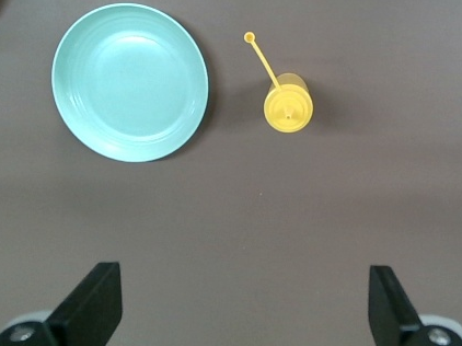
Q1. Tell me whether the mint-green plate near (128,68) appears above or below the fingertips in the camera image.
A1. Above.

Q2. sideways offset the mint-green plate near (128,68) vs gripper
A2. Left 17.6 cm.

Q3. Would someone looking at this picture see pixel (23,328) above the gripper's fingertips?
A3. No.

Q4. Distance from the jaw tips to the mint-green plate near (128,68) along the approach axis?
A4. 39.6 cm.

